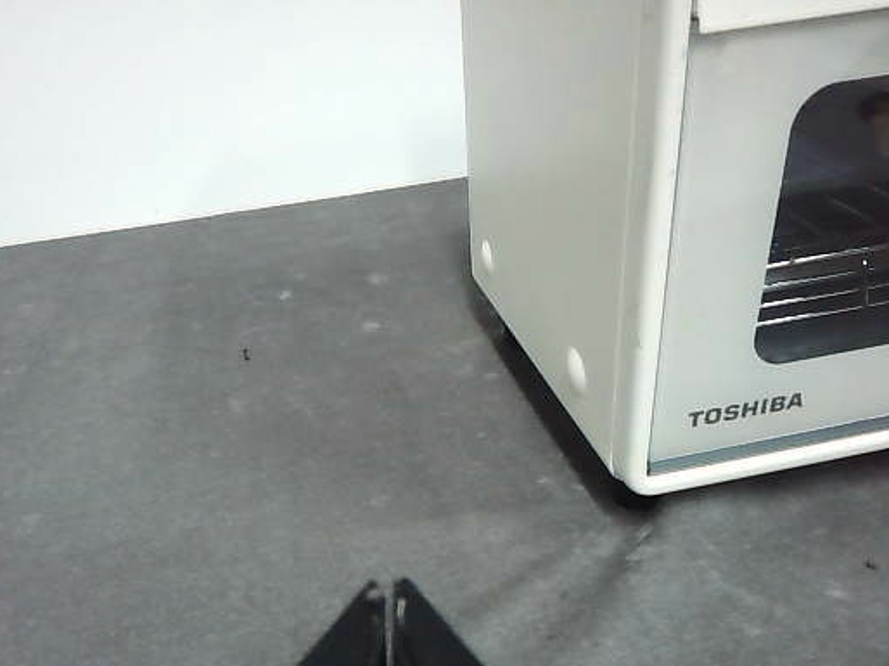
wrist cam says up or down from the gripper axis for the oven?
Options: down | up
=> up
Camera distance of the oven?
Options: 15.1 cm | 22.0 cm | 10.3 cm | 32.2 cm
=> 22.0 cm
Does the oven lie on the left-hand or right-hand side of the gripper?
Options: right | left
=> right
